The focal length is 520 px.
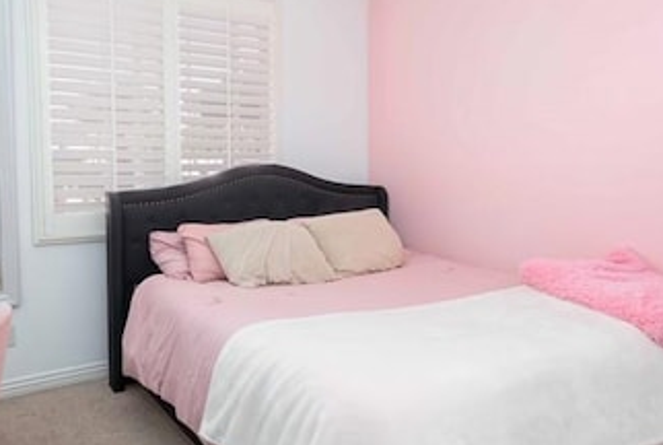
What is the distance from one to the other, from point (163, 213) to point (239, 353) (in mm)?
1407

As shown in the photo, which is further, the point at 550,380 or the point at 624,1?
the point at 624,1

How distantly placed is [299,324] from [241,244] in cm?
94

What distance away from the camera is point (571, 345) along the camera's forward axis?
1.70 m

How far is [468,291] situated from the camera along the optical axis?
8.12 ft

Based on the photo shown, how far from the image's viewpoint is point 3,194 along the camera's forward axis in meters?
2.55

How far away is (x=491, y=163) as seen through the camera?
3.19 meters

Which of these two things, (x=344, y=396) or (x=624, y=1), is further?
(x=624, y=1)

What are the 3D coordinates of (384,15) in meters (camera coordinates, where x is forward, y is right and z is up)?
(3.80, 0.36, 1.50)

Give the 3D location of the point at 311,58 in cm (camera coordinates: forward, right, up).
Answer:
(364, -16, 115)

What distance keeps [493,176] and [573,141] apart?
499mm

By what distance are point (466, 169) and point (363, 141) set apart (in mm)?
916

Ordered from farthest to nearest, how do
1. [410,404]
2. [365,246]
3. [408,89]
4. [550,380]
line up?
[408,89], [365,246], [550,380], [410,404]

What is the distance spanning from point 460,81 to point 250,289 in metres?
1.86

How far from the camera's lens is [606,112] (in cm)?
267

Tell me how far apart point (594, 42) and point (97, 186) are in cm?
269

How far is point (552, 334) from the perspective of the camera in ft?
5.83

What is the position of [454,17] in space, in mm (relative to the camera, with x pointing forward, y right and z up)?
(3313, 738, 1281)

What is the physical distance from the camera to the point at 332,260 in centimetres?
293

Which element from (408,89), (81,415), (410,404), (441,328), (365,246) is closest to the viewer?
(410,404)

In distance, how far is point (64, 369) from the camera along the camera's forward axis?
2.83m

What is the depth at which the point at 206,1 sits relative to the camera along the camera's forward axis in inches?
123

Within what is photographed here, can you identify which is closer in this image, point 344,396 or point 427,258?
point 344,396
